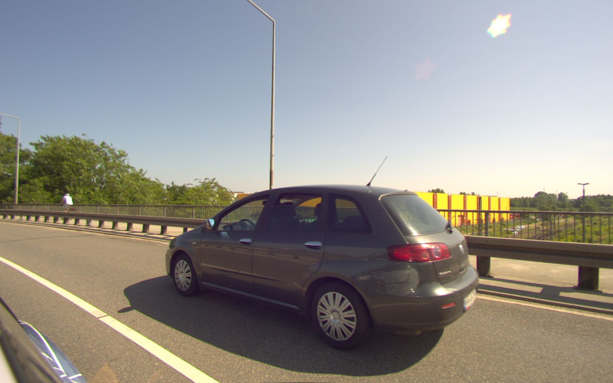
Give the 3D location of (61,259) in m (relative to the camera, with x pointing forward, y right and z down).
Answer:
(7.83, -5.91, 1.65)

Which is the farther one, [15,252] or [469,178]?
[15,252]

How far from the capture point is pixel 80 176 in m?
31.9

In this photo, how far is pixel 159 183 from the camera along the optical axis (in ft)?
183

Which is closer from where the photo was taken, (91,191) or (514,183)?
(514,183)

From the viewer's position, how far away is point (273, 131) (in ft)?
42.1

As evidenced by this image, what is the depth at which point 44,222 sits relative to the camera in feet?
64.1

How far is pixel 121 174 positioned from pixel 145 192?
310cm

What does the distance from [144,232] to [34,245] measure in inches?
132

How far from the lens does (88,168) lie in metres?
32.3

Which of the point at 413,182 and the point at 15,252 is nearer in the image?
the point at 413,182

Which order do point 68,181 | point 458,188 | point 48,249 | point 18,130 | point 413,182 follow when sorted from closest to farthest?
1. point 458,188
2. point 413,182
3. point 48,249
4. point 18,130
5. point 68,181

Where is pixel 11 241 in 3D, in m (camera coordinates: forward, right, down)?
(11.46, -10.45, 1.79)

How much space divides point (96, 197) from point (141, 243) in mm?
27899

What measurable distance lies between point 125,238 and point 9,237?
5.40m

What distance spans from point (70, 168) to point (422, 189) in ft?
132

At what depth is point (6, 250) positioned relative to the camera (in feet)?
31.1

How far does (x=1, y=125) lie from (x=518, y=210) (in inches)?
1835

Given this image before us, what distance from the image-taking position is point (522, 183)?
2518mm

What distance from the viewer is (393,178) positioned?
3.15 metres

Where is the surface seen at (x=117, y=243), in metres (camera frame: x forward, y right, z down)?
(10.88, -6.31, 1.75)

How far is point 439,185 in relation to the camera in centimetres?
267

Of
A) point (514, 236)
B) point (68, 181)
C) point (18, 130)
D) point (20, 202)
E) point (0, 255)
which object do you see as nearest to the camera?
point (514, 236)
